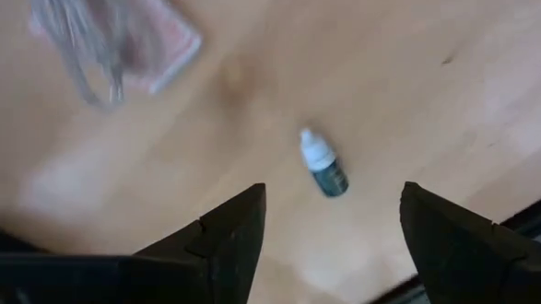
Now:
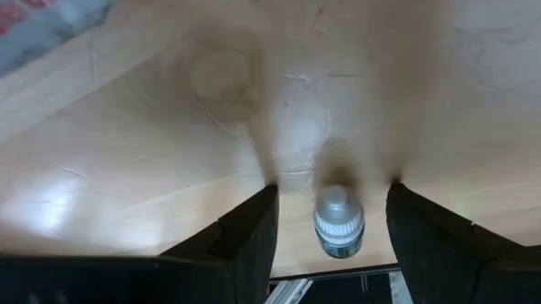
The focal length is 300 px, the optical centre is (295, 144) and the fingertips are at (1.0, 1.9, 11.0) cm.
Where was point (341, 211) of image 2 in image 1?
[306, 137]
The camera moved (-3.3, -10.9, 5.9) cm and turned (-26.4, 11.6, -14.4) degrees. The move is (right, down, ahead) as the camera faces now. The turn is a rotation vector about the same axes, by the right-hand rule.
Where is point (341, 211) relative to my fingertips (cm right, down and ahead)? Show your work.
In image 1: (306, 137)
Lens distortion: small
Corrected for the turn = (306, 137) rotated by (26.4, -11.6, 14.4) degrees = (263, -19)
Parallax in y = -19 − 211 = -230 px
Pixels from centre = -19 − 144 = -163 px
Depth = (focal length × move down − pixels from centre × move ahead) ÷ parallax = (300 × (-10.9) − (-163) × 5.9) ÷ (-230) = (-3270 − (-961.7)) ÷ (-230) = -2308.3 ÷ (-230) = 10.0 cm
Right of the camera = (x − centre x) × depth ÷ focal length = (341 − 295) × 10.0 ÷ 300 = 1.5 cm
Down from the camera = (y − centre y) × depth ÷ focal length = (211 − 144) × 10.0 ÷ 300 = 2.2 cm
Offset = (right, down, depth) − fingertips = (1.5, 2.2, 10.0) − (1.0, 1.9, 11.0) = (0.5, 0.3, -1.0) cm
If I closed now, would that point be between the fingertips? yes
